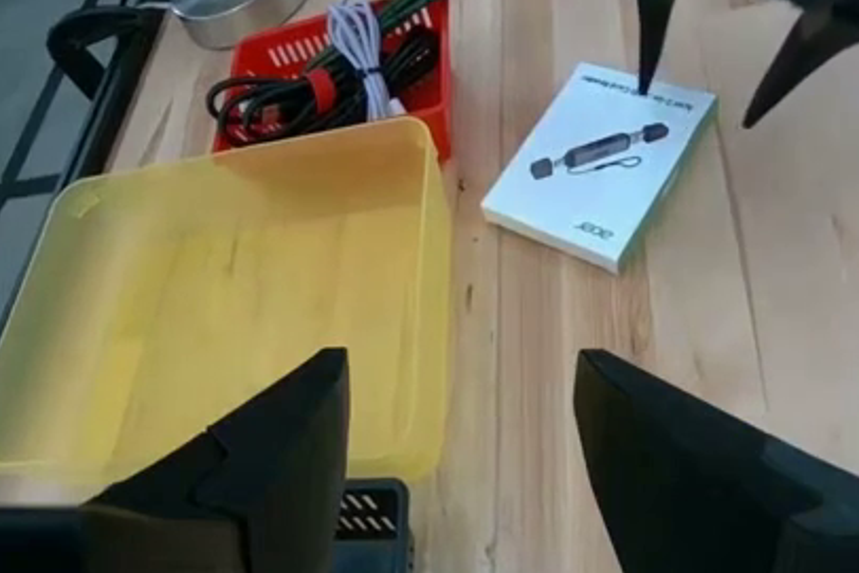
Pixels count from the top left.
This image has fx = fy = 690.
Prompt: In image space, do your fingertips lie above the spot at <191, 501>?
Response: Yes.

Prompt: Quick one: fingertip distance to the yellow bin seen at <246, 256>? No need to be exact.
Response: 36 cm, roughly.

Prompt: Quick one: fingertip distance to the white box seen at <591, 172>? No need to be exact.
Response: 29 cm, roughly.

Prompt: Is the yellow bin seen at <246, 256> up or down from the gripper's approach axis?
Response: It's down.

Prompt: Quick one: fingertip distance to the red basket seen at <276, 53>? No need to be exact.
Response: 42 cm, roughly.

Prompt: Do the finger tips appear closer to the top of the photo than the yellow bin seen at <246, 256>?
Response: No.

